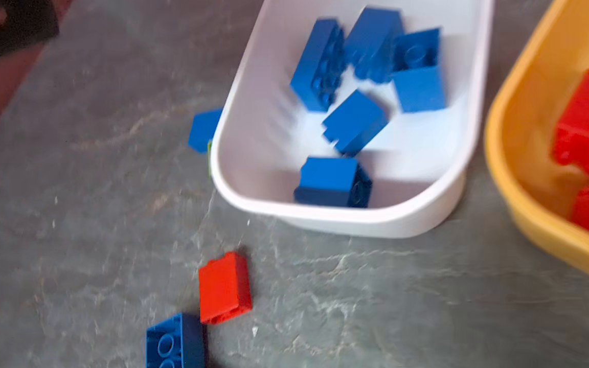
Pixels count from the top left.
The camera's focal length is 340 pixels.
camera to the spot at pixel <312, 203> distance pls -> 8.7 inches
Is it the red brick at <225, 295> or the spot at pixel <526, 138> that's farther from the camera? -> the red brick at <225, 295>
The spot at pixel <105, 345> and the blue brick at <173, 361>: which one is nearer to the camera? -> the blue brick at <173, 361>
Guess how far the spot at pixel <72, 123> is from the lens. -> 19.4 inches
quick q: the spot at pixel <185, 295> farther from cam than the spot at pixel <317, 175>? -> yes
